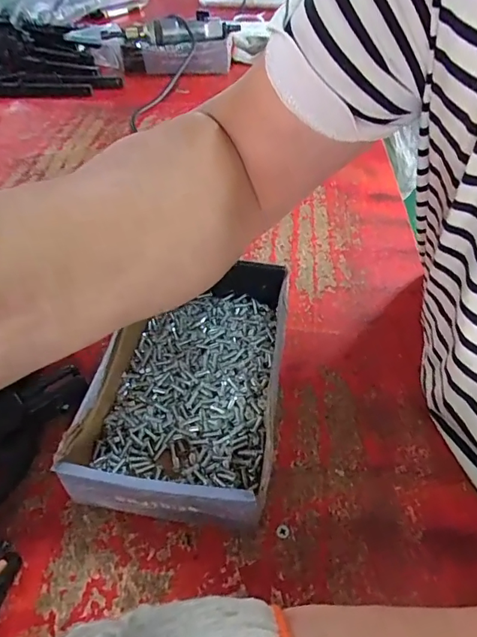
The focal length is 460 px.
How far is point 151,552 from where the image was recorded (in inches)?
10.91

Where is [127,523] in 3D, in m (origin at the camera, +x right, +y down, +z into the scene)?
(-0.070, 0.130, 0.288)

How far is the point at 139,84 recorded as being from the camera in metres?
0.799

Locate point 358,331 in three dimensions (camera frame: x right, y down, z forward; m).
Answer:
(0.105, 0.012, 0.397)

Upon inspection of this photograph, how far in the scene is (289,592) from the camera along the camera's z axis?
26.2cm

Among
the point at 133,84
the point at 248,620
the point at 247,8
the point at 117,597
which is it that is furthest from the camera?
the point at 247,8

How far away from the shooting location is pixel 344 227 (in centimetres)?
50.3

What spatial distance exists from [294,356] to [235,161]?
17.0cm

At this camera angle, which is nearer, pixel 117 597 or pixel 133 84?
pixel 117 597

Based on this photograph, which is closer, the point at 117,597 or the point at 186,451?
the point at 117,597

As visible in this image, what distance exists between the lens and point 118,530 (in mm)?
285

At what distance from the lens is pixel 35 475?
0.307 metres

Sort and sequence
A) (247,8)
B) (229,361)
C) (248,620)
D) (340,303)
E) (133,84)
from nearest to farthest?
(248,620) → (229,361) → (340,303) → (133,84) → (247,8)

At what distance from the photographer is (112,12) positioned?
1075 mm

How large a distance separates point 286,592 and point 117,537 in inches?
4.21

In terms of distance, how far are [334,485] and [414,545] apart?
5.8cm

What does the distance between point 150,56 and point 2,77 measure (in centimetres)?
25.8

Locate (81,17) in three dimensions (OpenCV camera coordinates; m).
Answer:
(-0.355, -0.678, 1.026)

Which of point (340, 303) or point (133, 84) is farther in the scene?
point (133, 84)

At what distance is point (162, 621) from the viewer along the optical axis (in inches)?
7.61

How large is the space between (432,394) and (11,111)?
72.4cm

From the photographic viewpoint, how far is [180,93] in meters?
0.769

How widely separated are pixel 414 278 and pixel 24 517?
38.7 cm
